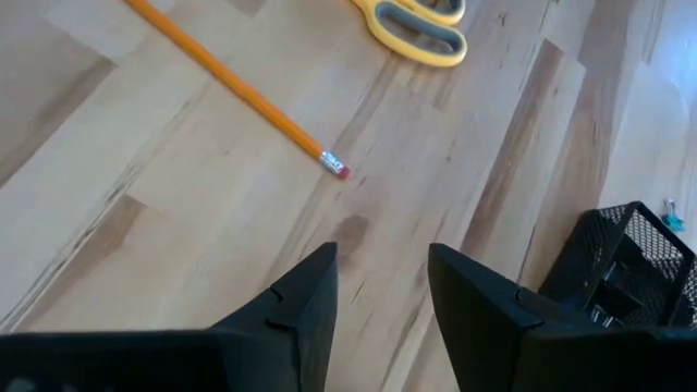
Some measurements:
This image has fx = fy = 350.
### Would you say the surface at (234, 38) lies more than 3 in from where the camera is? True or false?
true

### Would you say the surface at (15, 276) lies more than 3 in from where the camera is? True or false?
true

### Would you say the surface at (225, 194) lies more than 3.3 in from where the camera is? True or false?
true

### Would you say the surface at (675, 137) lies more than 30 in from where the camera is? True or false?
false

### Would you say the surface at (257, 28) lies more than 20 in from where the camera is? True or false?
false

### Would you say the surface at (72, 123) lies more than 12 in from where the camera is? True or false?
false

